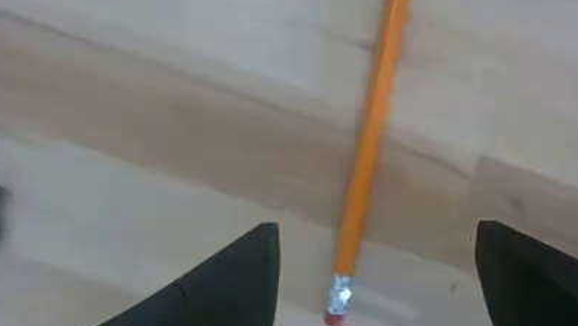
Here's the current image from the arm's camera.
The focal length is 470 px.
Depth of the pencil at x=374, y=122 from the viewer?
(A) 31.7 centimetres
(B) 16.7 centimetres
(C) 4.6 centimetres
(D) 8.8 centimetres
(B) 16.7 centimetres
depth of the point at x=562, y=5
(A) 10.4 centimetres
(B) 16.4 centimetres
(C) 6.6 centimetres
(B) 16.4 centimetres
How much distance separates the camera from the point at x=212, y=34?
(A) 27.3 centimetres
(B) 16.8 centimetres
(B) 16.8 centimetres
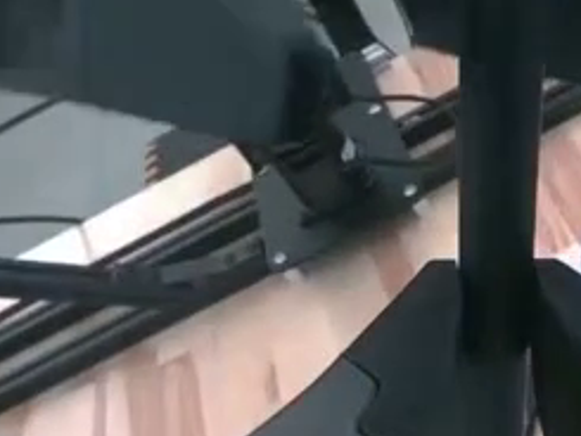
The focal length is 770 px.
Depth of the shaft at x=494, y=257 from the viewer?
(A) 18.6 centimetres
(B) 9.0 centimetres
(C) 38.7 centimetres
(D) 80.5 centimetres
(B) 9.0 centimetres
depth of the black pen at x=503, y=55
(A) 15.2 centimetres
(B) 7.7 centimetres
(B) 7.7 centimetres
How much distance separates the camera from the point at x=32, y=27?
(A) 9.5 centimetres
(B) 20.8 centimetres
(A) 9.5 centimetres
